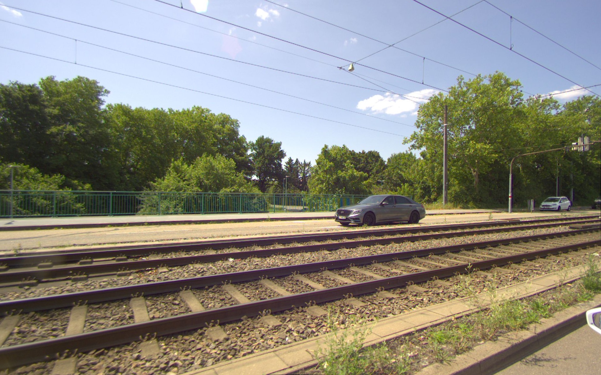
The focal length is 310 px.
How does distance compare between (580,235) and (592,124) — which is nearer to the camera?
(580,235)

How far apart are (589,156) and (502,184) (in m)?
26.6

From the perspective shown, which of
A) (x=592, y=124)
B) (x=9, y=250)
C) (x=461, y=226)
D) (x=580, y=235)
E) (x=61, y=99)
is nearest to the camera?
(x=9, y=250)

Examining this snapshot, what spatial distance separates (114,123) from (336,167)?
146 ft

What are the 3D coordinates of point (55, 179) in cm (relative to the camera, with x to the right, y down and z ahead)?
(-2903, -113, 3615)

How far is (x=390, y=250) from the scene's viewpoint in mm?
7260

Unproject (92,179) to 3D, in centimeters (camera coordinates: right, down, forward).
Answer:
(-2927, -143, 4284)

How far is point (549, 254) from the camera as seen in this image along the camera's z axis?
25.1ft

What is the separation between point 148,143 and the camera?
5587 cm

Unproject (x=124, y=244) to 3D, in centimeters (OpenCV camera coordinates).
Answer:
(-437, 128, 754)

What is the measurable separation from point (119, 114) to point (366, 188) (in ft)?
150

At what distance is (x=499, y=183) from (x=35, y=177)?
5599 cm

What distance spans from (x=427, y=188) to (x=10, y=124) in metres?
50.5

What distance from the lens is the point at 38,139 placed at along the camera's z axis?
129ft

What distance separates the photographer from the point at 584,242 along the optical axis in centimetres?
929

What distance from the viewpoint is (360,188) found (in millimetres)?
28809

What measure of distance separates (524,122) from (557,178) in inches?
754

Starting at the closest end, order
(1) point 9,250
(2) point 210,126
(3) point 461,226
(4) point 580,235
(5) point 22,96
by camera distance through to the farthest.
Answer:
(1) point 9,250 → (4) point 580,235 → (3) point 461,226 → (5) point 22,96 → (2) point 210,126

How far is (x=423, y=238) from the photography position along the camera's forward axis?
969 cm

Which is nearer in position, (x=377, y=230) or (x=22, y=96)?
(x=377, y=230)

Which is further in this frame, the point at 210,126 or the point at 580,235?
the point at 210,126

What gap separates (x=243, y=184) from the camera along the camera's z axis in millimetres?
45613

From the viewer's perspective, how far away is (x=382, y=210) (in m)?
14.7
